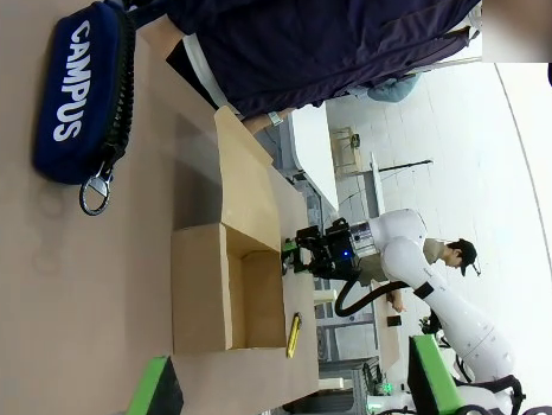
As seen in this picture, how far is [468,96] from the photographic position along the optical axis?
4.499 metres

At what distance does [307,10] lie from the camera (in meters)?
0.732

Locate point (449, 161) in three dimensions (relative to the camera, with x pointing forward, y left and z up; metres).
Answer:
(4.397, -1.883, 0.513)

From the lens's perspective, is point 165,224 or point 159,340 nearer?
point 159,340

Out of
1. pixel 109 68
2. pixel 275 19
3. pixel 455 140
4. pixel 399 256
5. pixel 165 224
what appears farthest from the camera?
pixel 455 140

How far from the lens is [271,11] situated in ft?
2.437

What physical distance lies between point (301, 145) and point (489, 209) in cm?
342.7

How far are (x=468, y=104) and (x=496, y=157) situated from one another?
0.715m

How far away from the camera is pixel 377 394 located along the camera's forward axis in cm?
266.5

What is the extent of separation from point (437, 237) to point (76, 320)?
4.268m

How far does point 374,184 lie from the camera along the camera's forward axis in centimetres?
362.3

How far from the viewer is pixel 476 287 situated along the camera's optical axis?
154.83 inches

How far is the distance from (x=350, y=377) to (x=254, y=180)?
7.088 ft

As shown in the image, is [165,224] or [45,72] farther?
[165,224]

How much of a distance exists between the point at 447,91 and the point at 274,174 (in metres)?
4.248

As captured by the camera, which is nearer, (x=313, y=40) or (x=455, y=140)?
(x=313, y=40)

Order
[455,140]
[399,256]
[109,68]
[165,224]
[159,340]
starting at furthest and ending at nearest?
[455,140] → [399,256] → [165,224] → [159,340] → [109,68]

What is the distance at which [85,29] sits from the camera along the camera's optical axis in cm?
43.7

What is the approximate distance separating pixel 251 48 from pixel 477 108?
4.378 m

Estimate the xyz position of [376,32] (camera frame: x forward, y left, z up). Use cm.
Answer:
(74.9, -18.6, 33.1)

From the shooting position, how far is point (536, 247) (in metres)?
3.772

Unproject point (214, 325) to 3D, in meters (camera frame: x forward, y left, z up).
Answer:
(0.565, 0.084, -0.160)

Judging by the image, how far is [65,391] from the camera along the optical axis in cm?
37.9
